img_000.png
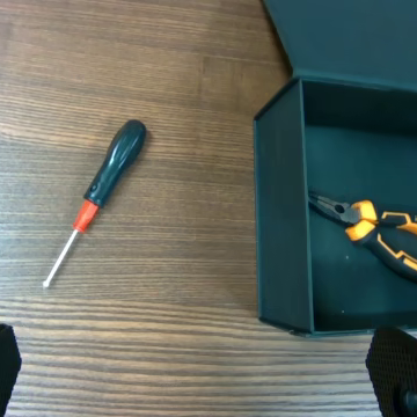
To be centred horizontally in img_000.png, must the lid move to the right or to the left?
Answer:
left
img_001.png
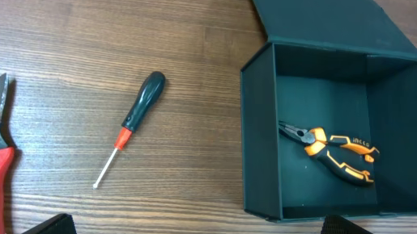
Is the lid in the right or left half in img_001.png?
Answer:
right
